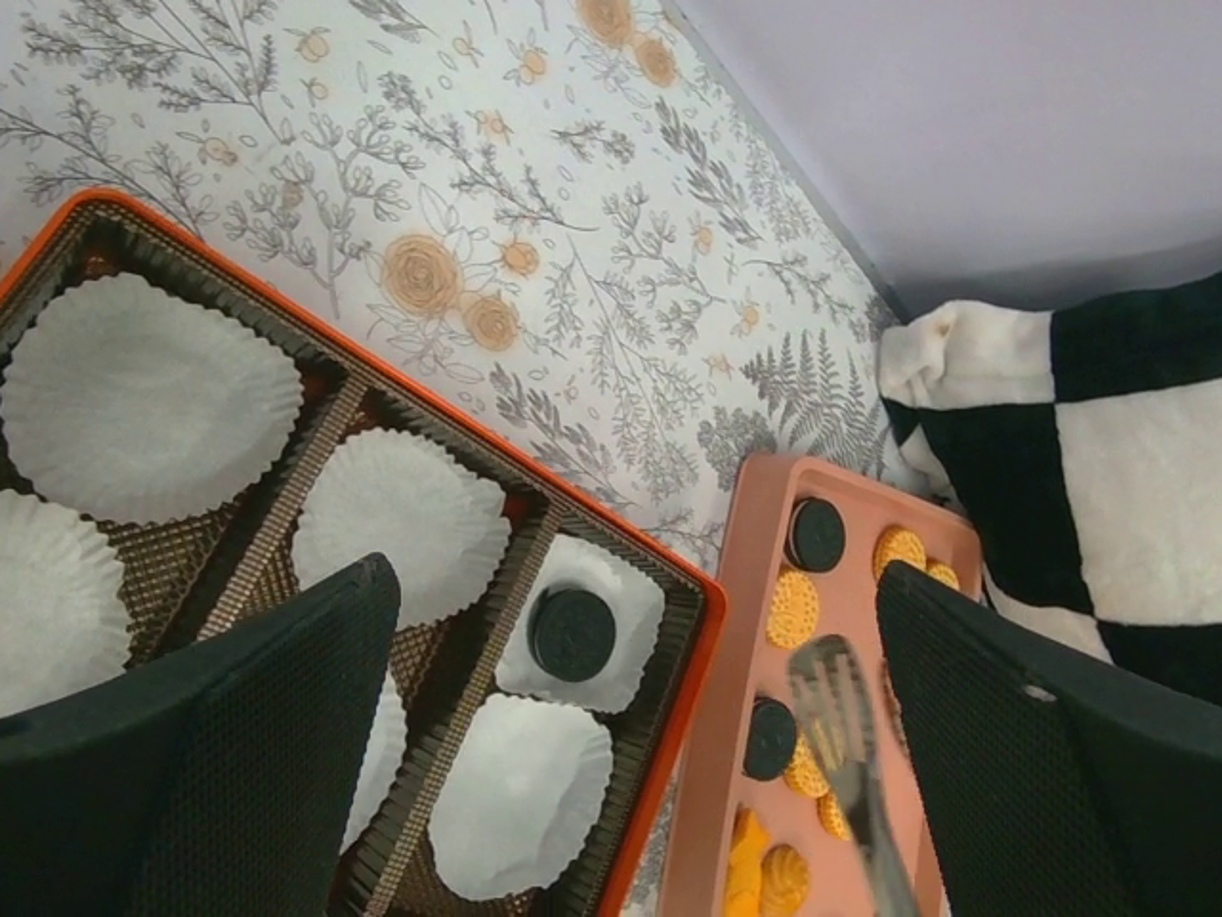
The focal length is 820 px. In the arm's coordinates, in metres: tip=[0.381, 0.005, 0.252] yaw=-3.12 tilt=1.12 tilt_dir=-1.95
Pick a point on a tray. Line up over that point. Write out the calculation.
Tray: pixel (205, 562)
Where the gripper would land: (282, 557)
Error right in the picture ≈ -0.028 m
Error up in the picture ≈ -0.002 m
Picture right, in the arm's axes = (cos(yaw), sin(yaw)) = (cos(-3.12), sin(-3.12)) = (-1.000, -0.022)
Picture up, in the arm's axes = (-sin(yaw), cos(yaw)) = (0.022, -1.000)
Move = error right × picture right + error up × picture up = -0.028 × (-1.000, -0.022) + (-0.002) × (0.022, -1.000) = (0.028, 0.003) m
New position = tip + move = (0.381, 0.005) + (0.028, 0.003) = (0.409, 0.008) m
Distance to move = √(0.028² + 0.003²) = 0.028 m
Lined up before moving (within 0.02 m)? 0.028 ≥ 0.02, so no
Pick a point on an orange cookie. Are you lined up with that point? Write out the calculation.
Orange cookie: pixel (797, 606)
Where the gripper would land: (282, 557)
Error right in the picture ≈ 0.286 m
Error up in the picture ≈ -0.030 m
Picture right, in the arm's axes = (cos(yaw), sin(yaw)) = (cos(-3.12), sin(-3.12)) = (-1.000, -0.022)
Picture up, in the arm's axes = (-sin(yaw), cos(yaw)) = (0.022, -1.000)
Move = error right × picture right + error up × picture up = 0.286 × (-1.000, -0.022) + (-0.030) × (0.022, -1.000) = (-0.287, 0.024) m
New position = tip + move = (0.381, 0.005) + (-0.287, 0.024) = (0.094, 0.029) m
Distance to move = √((-0.287)² + 0.024²) = 0.288 m
Lined up (within 0.02 m)? 0.288 ≥ 0.02, so no
